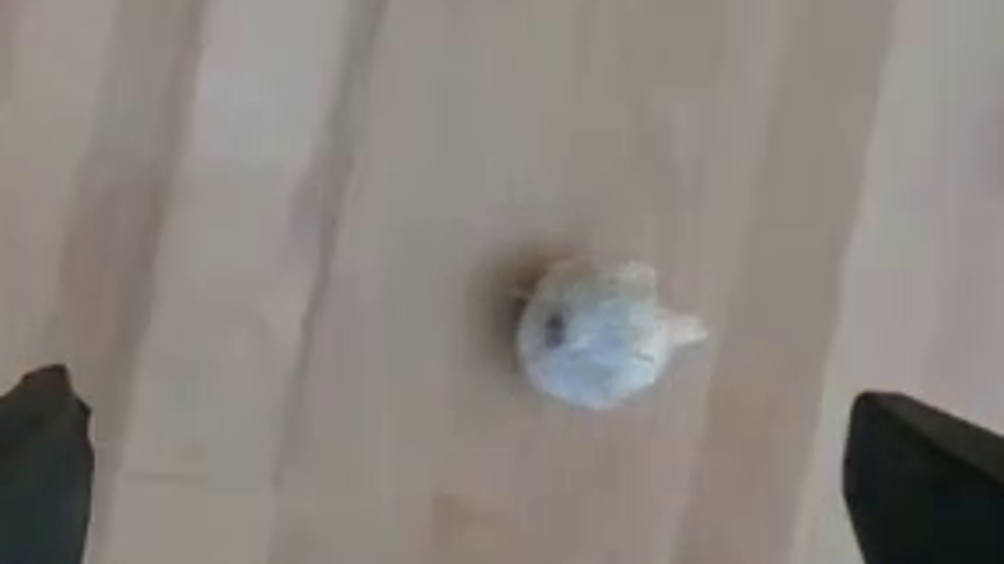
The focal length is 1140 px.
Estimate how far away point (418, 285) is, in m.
0.33
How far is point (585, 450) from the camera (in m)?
0.35
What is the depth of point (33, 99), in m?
0.28
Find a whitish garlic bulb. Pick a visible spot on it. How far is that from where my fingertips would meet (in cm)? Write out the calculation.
Where the fingertips would meet: pixel (492, 431), depth ≈ 10.9 cm
Whitish garlic bulb: pixel (596, 334), depth ≈ 30.9 cm
Ahead = object depth − fingertip depth = 30.9 − 10.9 = 20.0 cm
Right of the fingertips ≈ 4.8 cm
Down from the fingertips ≈ 0.8 cm
Total distance = √(ahead² + right² + down²) = √(20.0² + 4.8² + 0.8²) = 20.6 cm
